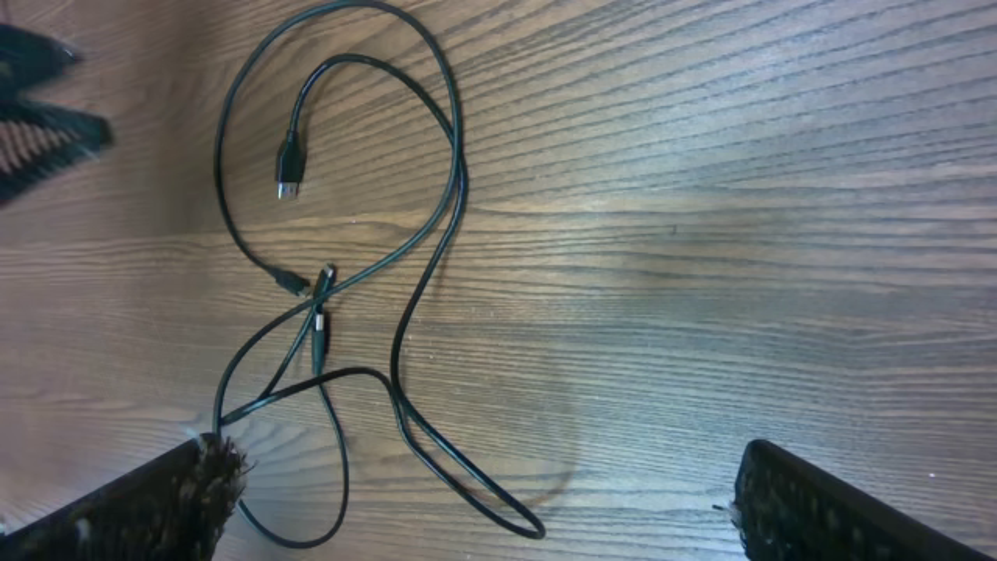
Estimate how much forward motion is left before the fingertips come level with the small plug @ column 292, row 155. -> 10.9 inches
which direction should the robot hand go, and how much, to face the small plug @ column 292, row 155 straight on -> 5.5 inches to the left; 0.2 inches up
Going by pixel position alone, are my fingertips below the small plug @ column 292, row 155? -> yes
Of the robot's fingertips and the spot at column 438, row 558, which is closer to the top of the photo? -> the robot's fingertips
